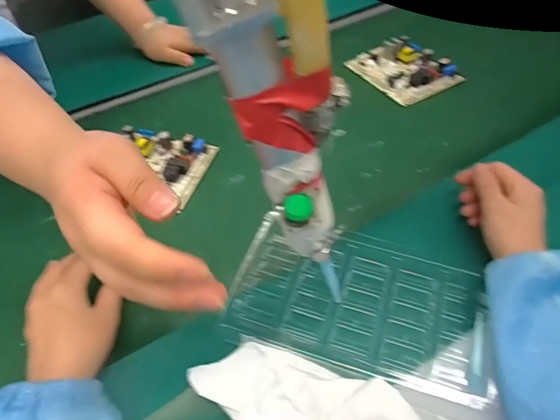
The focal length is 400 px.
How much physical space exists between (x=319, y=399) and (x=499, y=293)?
6.40 inches

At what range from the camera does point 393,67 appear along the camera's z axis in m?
0.64

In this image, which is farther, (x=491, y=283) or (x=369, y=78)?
(x=369, y=78)

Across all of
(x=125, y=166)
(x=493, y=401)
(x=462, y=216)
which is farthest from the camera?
(x=462, y=216)

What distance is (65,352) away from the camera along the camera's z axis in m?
0.31

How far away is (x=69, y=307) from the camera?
1.074ft

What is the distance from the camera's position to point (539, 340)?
0.28 meters

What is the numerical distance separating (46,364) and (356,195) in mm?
344

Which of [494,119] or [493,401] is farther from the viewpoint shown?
[494,119]

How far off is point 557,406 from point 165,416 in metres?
0.27

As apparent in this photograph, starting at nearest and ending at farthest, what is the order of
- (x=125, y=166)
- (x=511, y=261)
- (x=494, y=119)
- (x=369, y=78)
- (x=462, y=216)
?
(x=125, y=166), (x=511, y=261), (x=462, y=216), (x=494, y=119), (x=369, y=78)

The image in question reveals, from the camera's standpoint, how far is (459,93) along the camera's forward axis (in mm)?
596

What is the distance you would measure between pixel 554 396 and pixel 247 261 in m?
0.25

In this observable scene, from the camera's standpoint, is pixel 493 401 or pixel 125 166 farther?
pixel 493 401

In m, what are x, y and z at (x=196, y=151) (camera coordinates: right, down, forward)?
(-0.108, -0.075, 0.515)

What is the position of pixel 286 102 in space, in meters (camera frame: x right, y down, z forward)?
(0.003, -0.049, 0.181)

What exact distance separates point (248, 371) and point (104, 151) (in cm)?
20.7

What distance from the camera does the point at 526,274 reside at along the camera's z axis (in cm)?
30.3

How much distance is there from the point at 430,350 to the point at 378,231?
0.444 feet

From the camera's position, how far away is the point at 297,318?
1.151ft

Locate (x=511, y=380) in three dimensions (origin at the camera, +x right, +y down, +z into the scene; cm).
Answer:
(16.5, 12.2, 28.3)

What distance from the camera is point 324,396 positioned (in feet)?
1.00

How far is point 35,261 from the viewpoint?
42.3 cm
